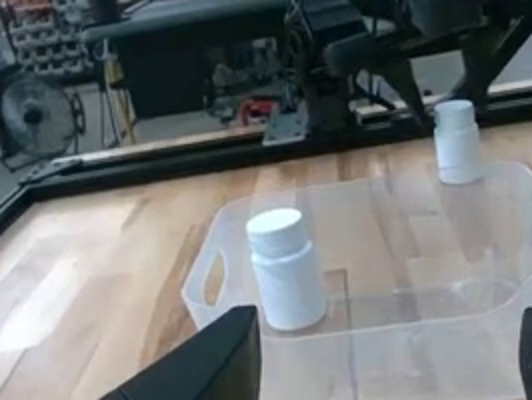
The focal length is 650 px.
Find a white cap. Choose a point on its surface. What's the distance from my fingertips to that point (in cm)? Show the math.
Where the fingertips would meet: pixel (393, 335), depth ≈ 11.0 cm
White cap: pixel (277, 227), depth ≈ 41.3 cm
Forward = object depth - fingertip depth = 41.3 - 11.0 = 30.3 cm
Right of the fingertips ≈ -4.6 cm
Down from the fingertips ≈ -1.6 cm
Distance = √(forward² + right² + down²) = √(30.3² + (-4.6)² + (-1.6)²) = 30.7 cm
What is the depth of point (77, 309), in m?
0.548
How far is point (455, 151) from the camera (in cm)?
60.0
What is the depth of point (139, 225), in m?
0.701
